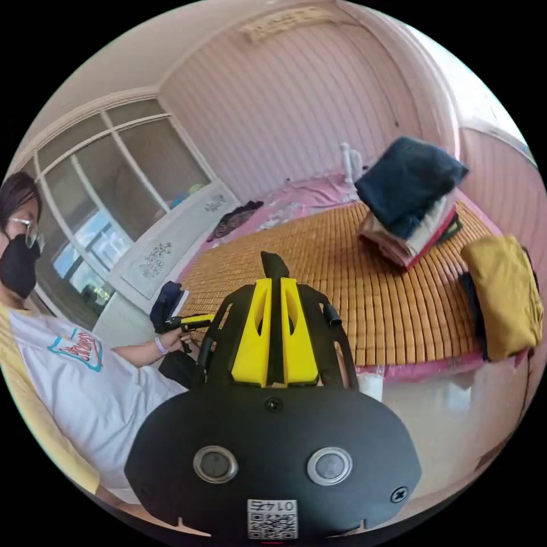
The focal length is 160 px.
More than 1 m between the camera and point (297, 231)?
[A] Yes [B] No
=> B
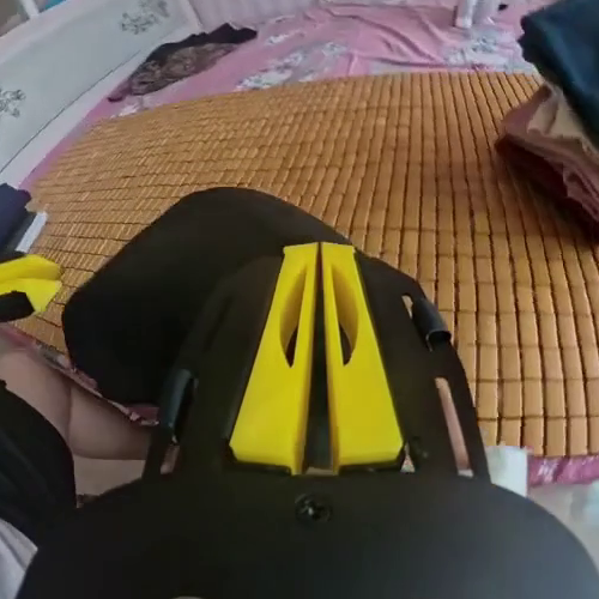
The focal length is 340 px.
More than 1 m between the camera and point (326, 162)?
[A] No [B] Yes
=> A
